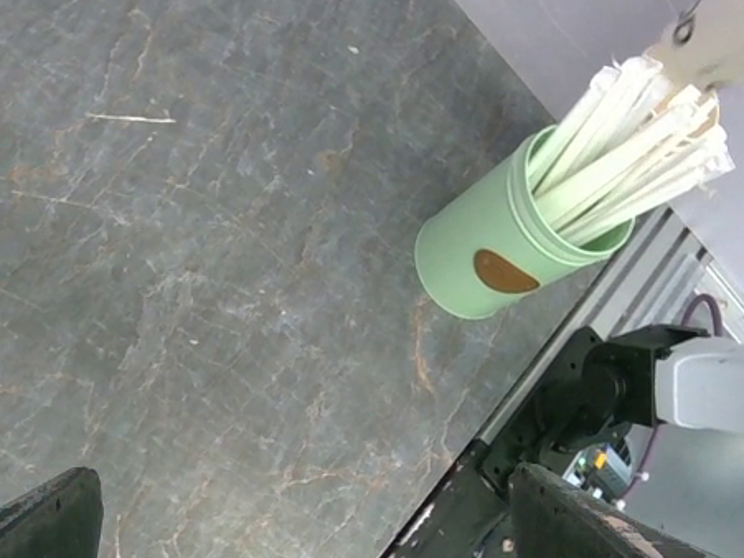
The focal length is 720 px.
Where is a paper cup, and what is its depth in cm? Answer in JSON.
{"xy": [492, 253], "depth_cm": 55.5}
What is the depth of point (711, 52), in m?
0.447
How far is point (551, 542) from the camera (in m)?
0.121
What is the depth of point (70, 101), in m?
0.552
